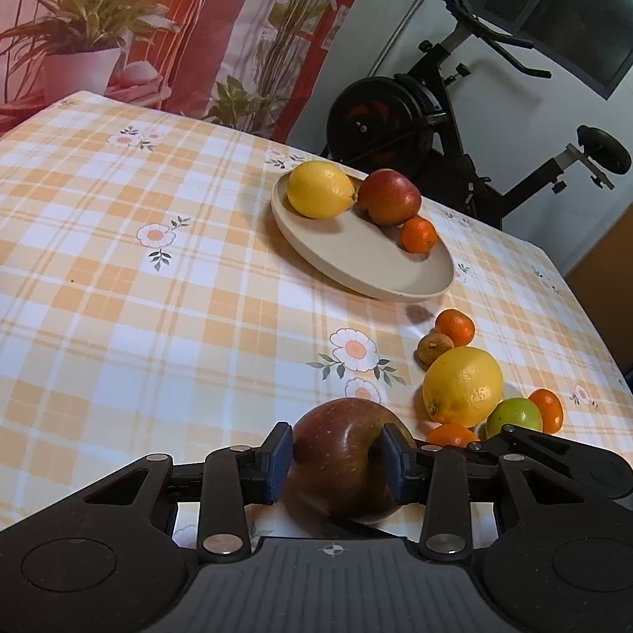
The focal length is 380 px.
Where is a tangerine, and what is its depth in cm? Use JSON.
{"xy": [418, 235], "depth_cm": 37.7}
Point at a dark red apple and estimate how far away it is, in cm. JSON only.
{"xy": [342, 456], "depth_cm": 14.4}
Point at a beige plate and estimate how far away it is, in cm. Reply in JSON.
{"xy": [367, 259], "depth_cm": 35.3}
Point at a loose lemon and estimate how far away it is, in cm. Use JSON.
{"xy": [464, 385], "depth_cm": 23.7}
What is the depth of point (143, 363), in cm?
20.1
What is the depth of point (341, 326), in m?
0.288
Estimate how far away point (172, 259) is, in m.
0.257
